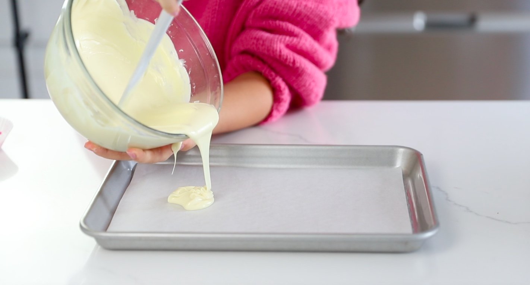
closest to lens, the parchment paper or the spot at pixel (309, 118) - The parchment paper
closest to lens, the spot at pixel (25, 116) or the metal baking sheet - The metal baking sheet
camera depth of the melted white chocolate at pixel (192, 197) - 85.1 centimeters
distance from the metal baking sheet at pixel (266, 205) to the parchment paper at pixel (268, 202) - 0.7 centimeters
